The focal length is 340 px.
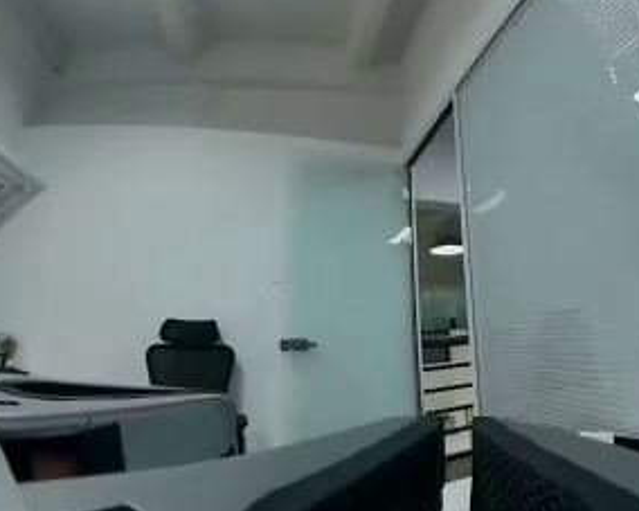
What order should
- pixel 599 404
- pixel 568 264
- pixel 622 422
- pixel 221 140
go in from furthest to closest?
pixel 221 140 > pixel 568 264 > pixel 599 404 > pixel 622 422

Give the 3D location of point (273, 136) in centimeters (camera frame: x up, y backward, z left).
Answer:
(84.5, -250.5, 35.9)

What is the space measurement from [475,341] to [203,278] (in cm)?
173.5

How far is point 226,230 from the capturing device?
2.38m

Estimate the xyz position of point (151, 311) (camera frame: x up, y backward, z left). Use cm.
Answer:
(-35.1, -229.4, 109.8)

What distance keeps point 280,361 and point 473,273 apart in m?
1.39

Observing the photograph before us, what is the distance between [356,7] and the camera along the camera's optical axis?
2.26m

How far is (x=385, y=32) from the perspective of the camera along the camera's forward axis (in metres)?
2.45

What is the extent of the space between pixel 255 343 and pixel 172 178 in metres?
1.24

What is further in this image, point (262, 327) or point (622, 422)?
point (262, 327)

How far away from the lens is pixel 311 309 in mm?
2285

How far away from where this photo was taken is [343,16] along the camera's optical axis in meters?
2.44

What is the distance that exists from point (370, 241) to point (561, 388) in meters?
1.68

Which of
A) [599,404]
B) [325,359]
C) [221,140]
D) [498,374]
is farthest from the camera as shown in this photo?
[221,140]

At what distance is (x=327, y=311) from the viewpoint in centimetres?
228.2

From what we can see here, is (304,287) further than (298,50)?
No

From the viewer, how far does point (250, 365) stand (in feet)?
7.29

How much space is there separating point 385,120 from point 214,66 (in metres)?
1.46

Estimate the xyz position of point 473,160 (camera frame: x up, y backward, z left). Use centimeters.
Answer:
(43.7, -138.5, -66.5)

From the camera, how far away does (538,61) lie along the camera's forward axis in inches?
35.69

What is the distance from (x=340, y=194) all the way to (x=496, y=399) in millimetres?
1701

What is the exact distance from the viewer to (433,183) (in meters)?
2.41
